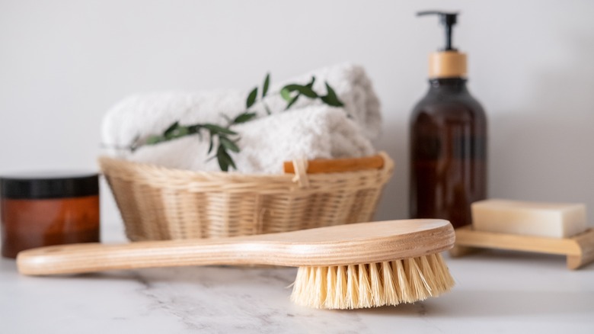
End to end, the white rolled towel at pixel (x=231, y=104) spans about 25.7cm.
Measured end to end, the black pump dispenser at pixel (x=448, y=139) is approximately 19.1cm.
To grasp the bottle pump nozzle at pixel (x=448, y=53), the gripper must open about 3.2cm.
